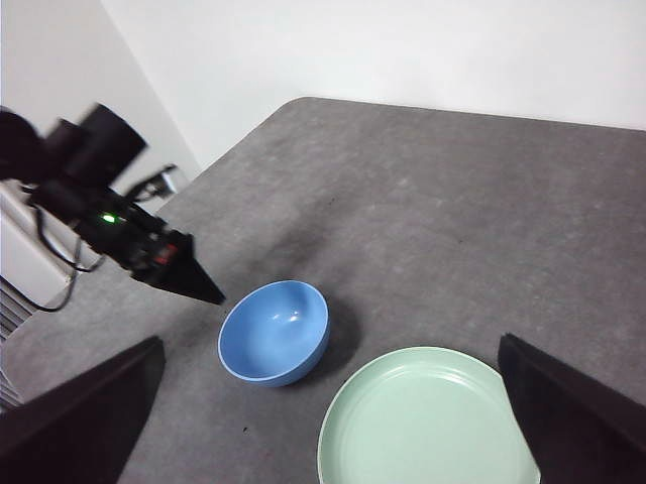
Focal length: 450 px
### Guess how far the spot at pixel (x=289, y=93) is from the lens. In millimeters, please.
Around 1075mm.

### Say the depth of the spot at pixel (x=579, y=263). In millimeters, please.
Around 528mm.

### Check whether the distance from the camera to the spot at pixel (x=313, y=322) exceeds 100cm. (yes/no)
No.

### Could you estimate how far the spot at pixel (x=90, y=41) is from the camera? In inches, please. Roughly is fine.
Around 48in.

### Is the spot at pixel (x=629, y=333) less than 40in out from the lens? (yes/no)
Yes.

